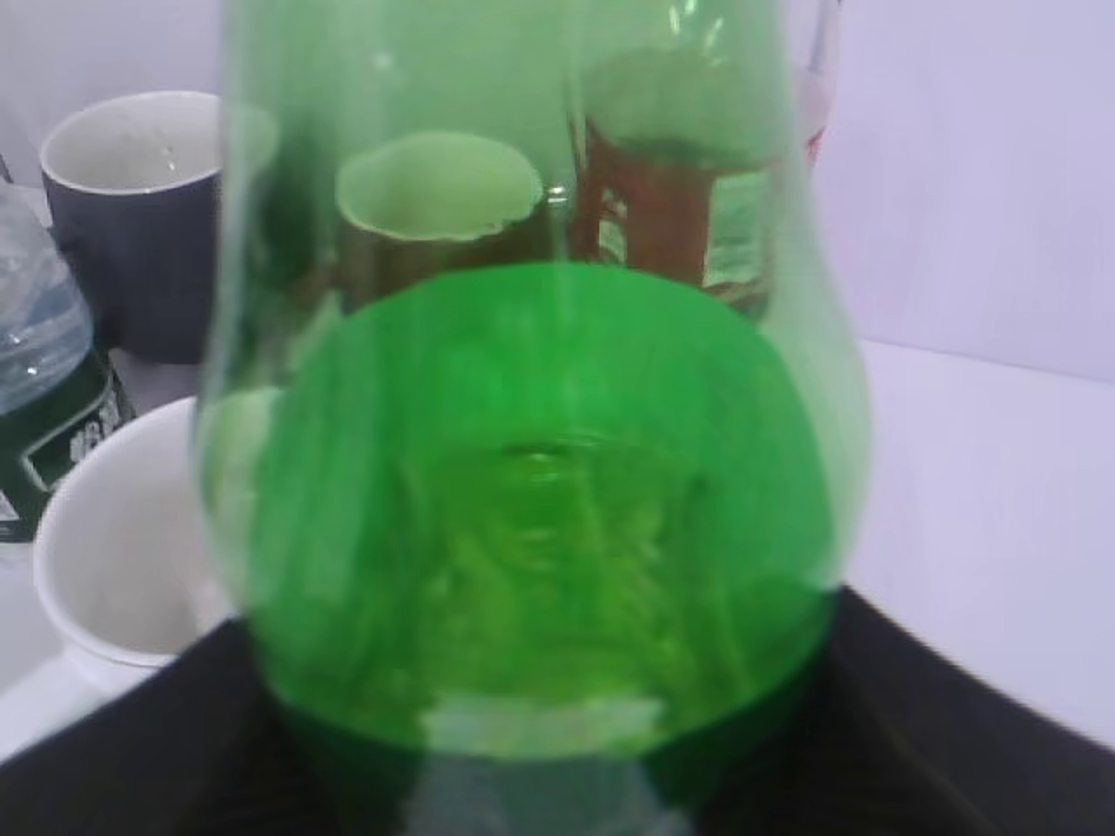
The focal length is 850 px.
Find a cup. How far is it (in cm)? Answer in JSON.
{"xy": [133, 164], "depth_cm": 37.0}
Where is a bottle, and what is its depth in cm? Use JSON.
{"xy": [63, 401], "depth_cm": 27.6}
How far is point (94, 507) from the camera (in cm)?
21.8
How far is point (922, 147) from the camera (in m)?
0.321
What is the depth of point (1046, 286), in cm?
34.6
